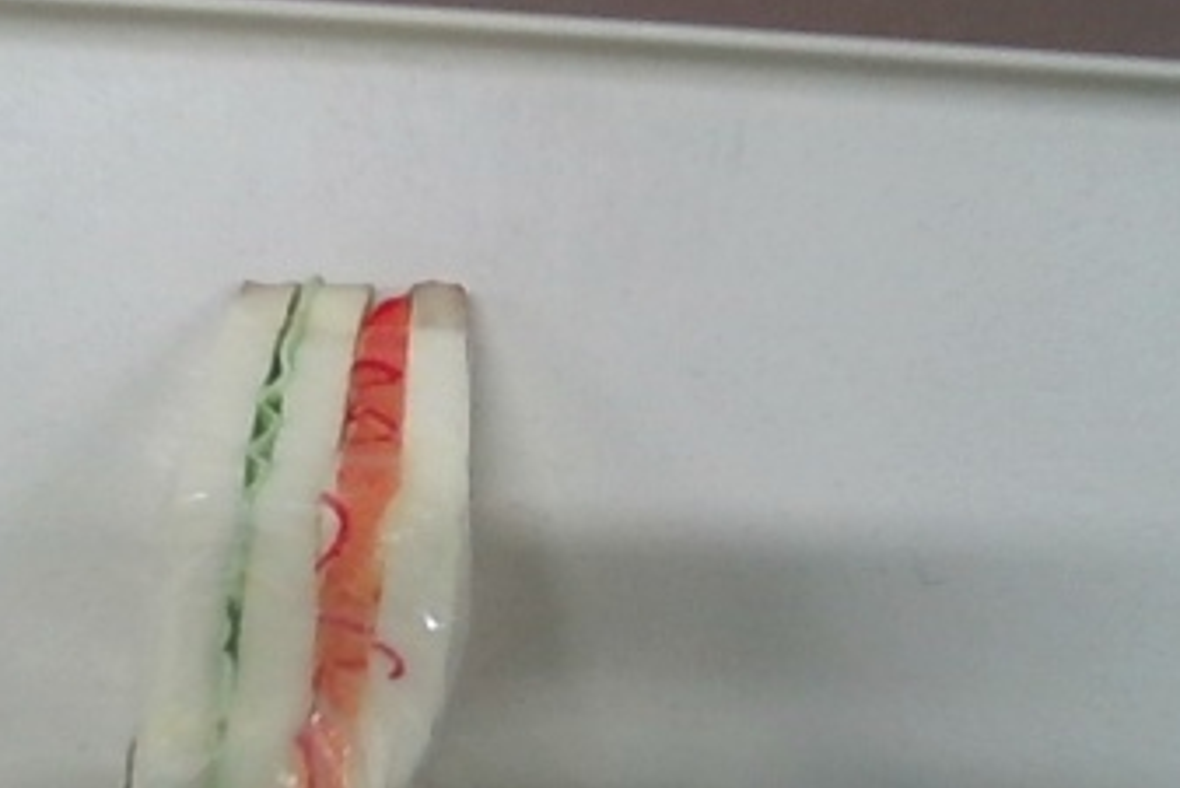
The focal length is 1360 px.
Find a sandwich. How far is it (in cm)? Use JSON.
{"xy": [309, 611], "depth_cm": 20.9}
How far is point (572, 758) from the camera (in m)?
0.285
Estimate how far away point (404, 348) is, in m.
0.250
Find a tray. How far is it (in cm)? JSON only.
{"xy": [978, 432], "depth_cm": 28.2}
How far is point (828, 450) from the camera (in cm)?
28.2
